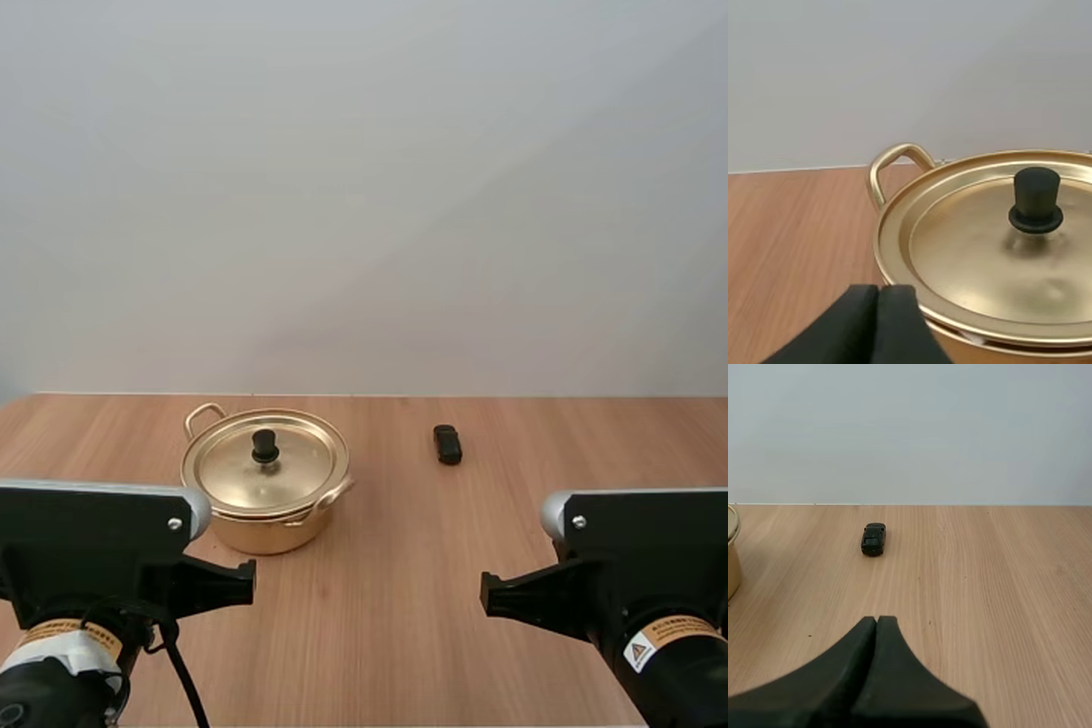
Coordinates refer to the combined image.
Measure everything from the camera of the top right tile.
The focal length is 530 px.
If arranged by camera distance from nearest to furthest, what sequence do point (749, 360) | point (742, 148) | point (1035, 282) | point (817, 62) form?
point (1035, 282) < point (749, 360) < point (817, 62) < point (742, 148)

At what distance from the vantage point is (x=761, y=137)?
50.7 cm

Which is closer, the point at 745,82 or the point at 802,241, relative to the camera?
the point at 802,241

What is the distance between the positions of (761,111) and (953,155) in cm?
18.1

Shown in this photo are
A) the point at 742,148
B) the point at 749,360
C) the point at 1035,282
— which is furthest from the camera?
the point at 742,148

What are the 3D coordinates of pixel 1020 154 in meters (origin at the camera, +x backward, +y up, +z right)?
(-0.336, 0.018, 0.070)

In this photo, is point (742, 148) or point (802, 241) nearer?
point (802, 241)

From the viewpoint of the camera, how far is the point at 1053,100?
46.9cm

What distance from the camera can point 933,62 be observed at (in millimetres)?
458

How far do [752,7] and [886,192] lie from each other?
0.623 ft

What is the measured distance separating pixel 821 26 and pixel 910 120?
0.370 ft

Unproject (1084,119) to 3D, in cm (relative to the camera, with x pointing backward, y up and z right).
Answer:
(-47.7, 5.7, 15.9)

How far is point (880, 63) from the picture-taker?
462mm

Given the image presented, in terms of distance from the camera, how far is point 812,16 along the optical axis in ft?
1.46

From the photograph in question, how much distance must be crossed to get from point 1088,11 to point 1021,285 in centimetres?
28.5

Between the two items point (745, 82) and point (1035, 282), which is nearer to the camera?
point (1035, 282)

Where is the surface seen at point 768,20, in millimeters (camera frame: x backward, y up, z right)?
(-449, 136, -118)

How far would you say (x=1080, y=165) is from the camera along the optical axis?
321 mm

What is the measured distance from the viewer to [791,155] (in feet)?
1.69

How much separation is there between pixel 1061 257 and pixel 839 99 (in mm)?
293

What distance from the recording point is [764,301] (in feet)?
1.16

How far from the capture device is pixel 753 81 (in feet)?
1.57

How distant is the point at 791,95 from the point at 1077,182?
0.28 m
